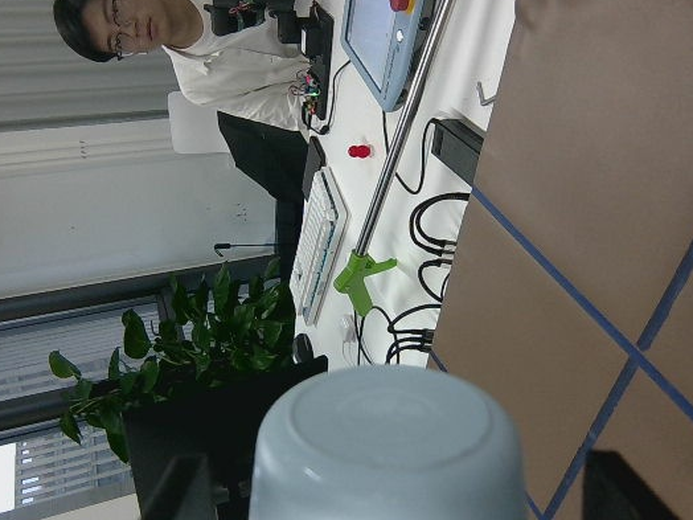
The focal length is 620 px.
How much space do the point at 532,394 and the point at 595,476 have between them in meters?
0.482

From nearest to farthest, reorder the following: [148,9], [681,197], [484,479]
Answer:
[484,479]
[681,197]
[148,9]

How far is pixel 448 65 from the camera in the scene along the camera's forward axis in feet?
2.502

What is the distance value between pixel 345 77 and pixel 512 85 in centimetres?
57.7

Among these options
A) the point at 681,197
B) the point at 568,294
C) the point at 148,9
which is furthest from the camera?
the point at 148,9

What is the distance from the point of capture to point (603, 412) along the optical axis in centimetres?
50.8

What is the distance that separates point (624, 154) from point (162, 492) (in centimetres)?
41.3

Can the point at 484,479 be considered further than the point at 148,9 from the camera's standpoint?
No

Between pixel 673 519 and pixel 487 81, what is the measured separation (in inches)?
25.32

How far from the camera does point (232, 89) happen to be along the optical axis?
4.965 feet

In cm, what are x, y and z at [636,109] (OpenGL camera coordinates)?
(20.2, 10.5, -42.5)

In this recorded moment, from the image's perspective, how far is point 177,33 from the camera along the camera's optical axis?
1.382 meters

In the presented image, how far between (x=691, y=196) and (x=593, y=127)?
0.316 ft

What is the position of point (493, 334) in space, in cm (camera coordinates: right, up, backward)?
(15.3, -7.7, -64.0)

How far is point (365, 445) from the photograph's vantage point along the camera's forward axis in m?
0.118

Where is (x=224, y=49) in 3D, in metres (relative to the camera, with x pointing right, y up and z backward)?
(-0.286, 0.492, -1.428)

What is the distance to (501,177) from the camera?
22.88 inches

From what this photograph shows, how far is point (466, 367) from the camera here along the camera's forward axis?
70.4cm

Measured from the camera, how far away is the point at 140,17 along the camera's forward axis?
129.0 cm

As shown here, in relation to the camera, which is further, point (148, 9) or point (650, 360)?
point (148, 9)

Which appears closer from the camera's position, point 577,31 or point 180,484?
point 180,484

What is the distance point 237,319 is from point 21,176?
1.538 metres

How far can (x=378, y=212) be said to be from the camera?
863 millimetres
